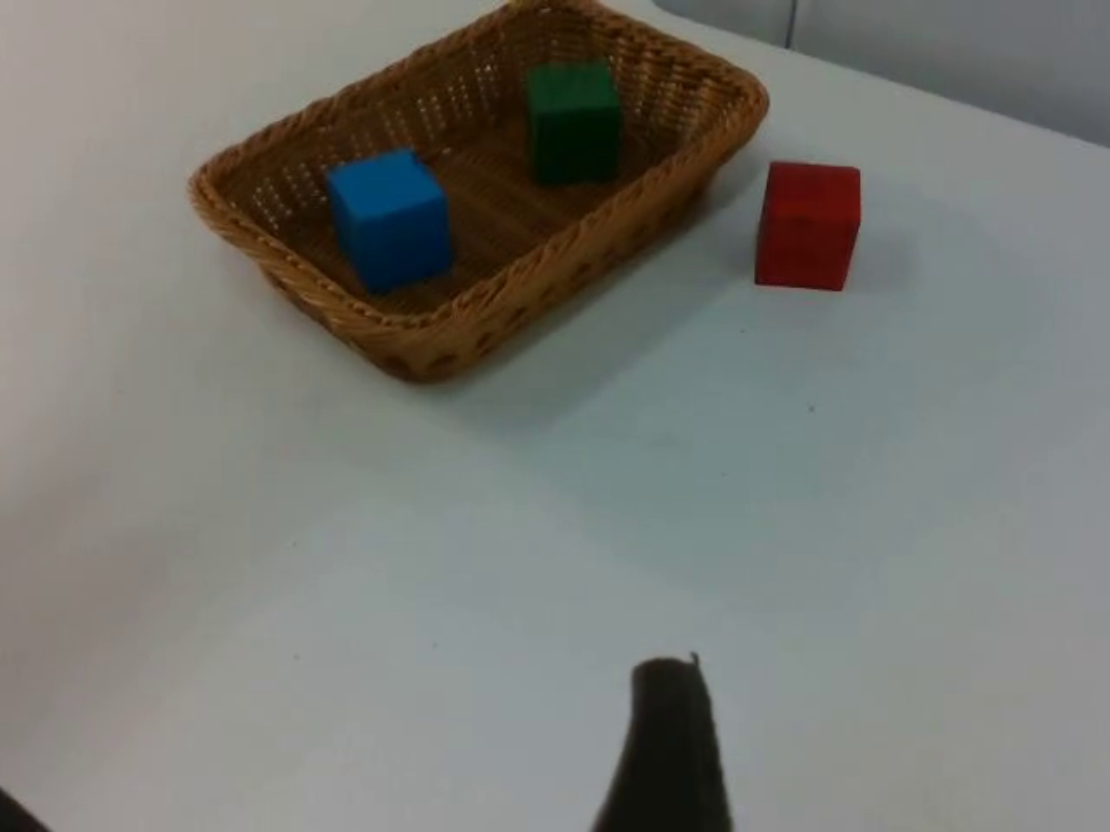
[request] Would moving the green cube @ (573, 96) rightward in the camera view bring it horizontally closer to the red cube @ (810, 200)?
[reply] Yes
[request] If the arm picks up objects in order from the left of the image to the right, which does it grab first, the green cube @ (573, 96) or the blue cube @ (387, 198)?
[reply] The blue cube
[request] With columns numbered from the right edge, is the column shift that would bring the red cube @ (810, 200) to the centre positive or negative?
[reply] Positive
